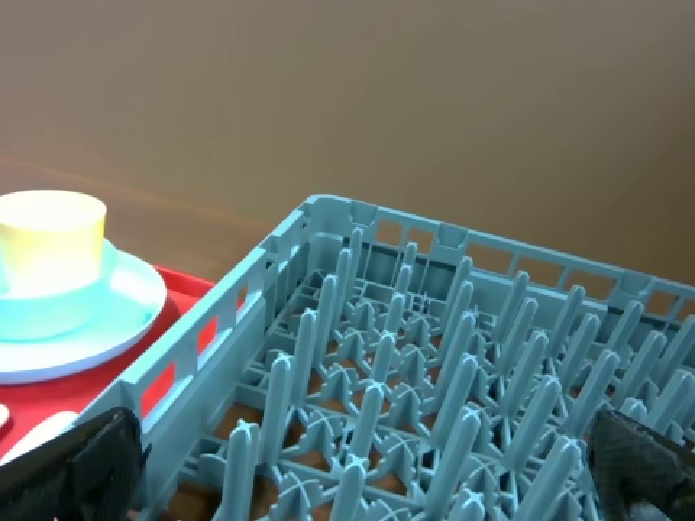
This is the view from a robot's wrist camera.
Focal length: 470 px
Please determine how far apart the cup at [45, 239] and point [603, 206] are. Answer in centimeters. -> approximately 55.5cm
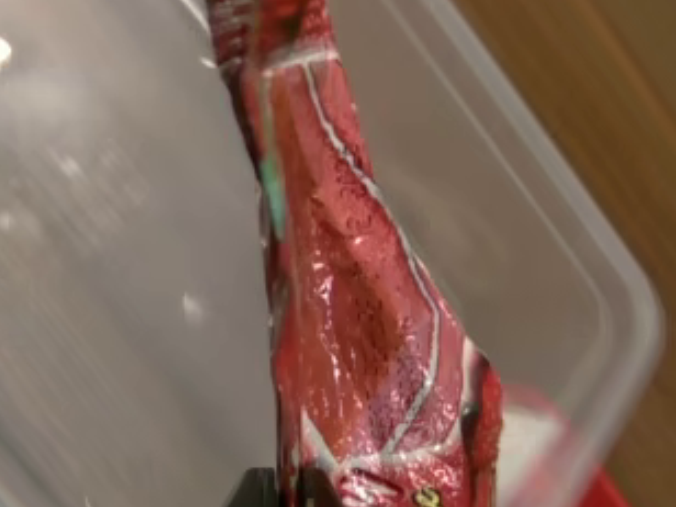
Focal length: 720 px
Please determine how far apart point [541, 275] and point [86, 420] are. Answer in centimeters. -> approximately 17.1cm
